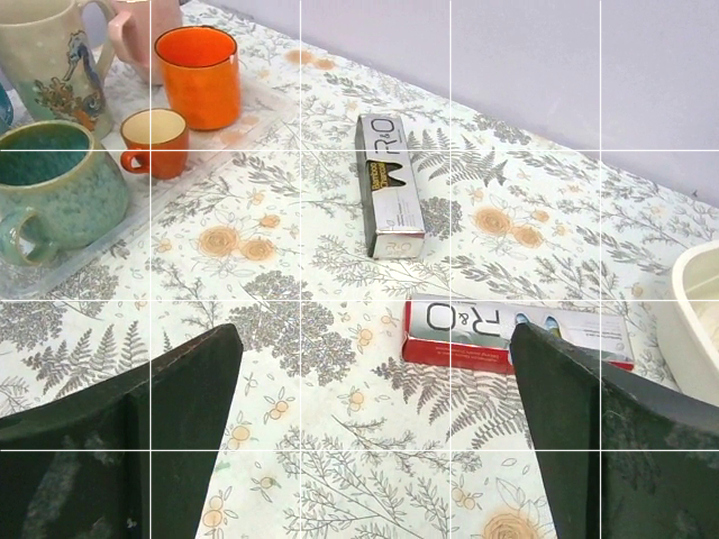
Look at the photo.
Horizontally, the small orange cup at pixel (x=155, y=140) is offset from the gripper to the left.
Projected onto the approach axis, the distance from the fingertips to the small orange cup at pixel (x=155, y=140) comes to thirteen inches.
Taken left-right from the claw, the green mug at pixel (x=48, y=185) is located eleven inches to the left.
